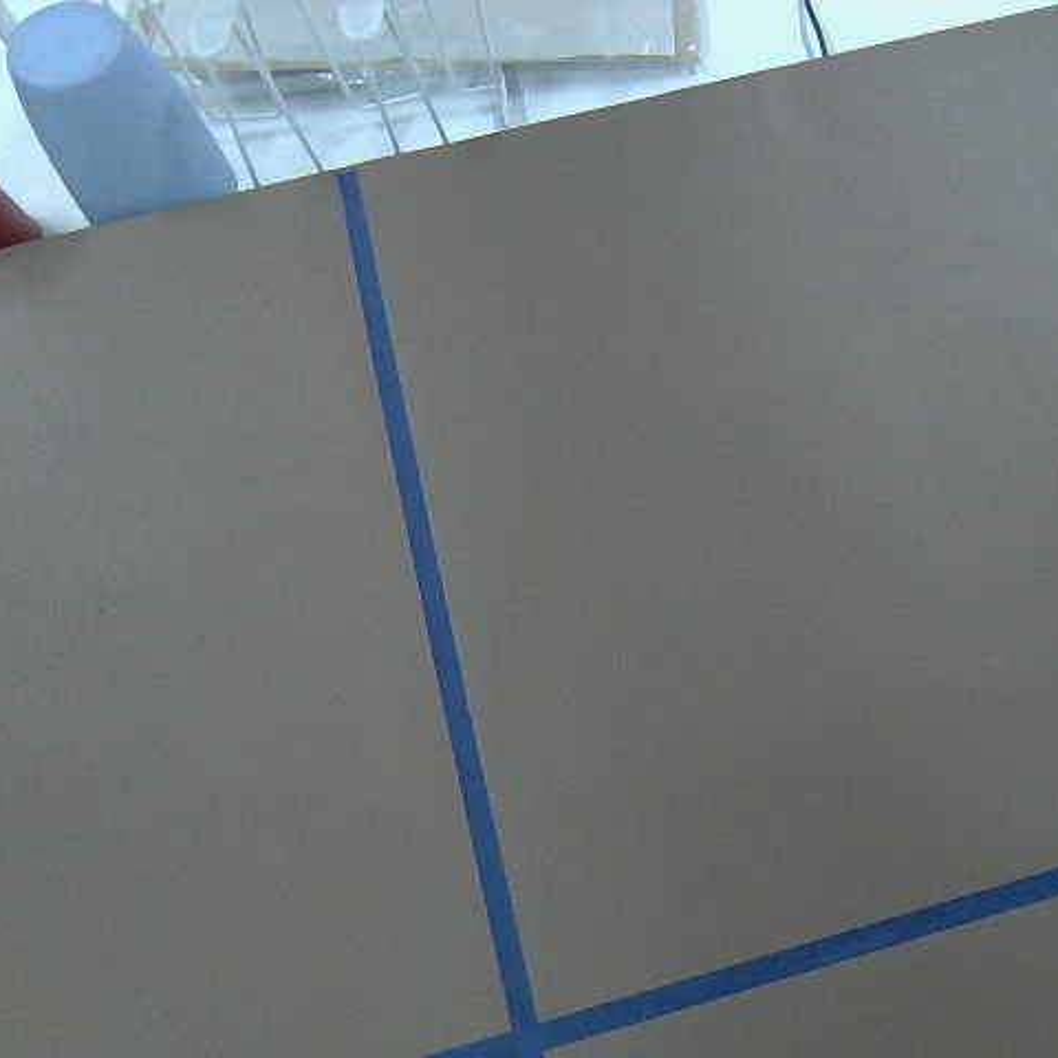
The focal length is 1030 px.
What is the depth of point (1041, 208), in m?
0.494
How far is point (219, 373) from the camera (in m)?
0.471
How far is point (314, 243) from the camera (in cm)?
49.0
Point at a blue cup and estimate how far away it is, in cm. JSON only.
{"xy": [104, 120], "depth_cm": 46.9}
